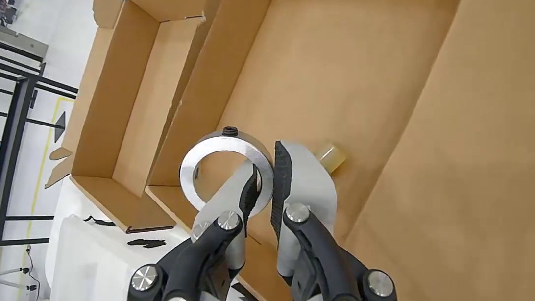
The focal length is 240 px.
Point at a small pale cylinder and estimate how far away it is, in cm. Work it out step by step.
Pixel: (330, 156)
Endpoints: (322, 146), (339, 167)
Apparent size = √((339 − 322)² + (167 − 146)²) = 27 px
Physical size ≈ 2.5 cm
Distance from the camera = focal length × physical size ÷ apparent size = 240 × 2.5 ÷ 27 = 22.2 cm
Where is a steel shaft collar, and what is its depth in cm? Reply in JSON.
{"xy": [189, 173], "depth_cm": 13.0}
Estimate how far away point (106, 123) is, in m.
0.405
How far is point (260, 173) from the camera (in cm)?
12.5
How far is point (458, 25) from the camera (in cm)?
13.7
